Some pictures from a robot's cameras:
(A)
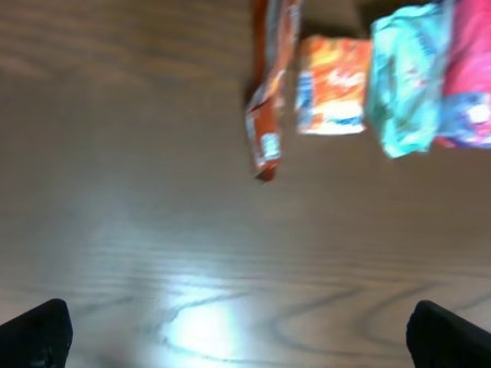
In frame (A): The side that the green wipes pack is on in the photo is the right.
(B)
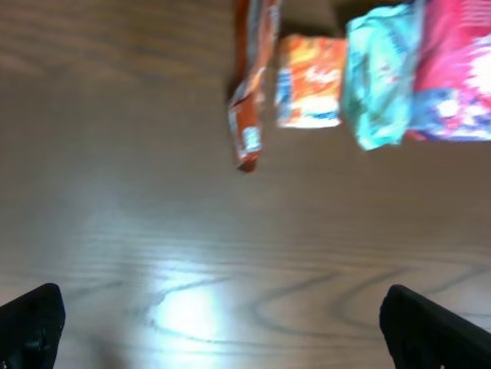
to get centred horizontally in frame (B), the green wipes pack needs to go left.
